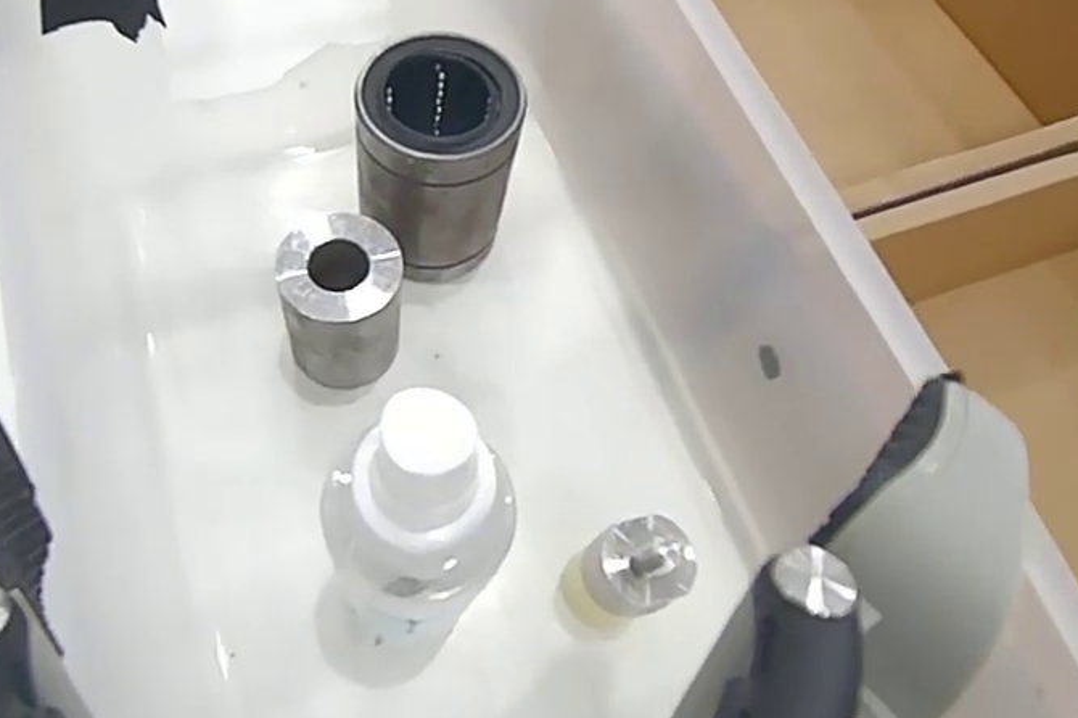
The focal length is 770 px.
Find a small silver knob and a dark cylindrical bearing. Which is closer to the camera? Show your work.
Small silver knob: at (644, 569), depth: about 19.4 cm
Dark cylindrical bearing: at (440, 161), depth: about 21.7 cm
Compare the depths: 19.4 < 21.7
Closer: small silver knob
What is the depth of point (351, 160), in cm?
29.8
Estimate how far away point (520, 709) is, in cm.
22.2
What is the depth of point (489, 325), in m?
0.273
